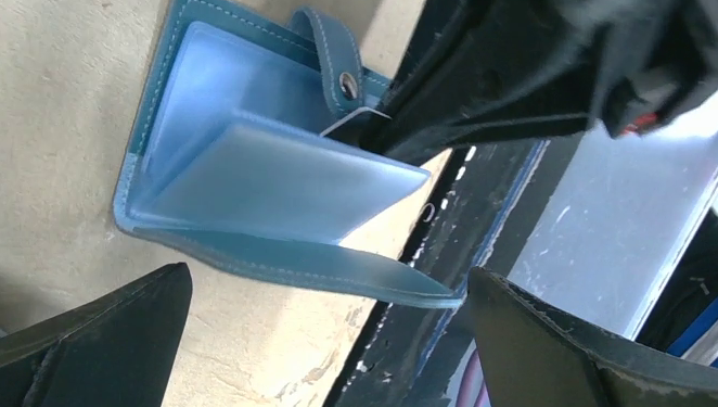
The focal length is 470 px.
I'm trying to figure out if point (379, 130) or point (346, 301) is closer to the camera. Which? point (379, 130)
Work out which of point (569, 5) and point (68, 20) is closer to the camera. point (569, 5)
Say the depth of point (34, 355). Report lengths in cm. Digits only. 7.6
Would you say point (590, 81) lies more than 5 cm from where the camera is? Yes.
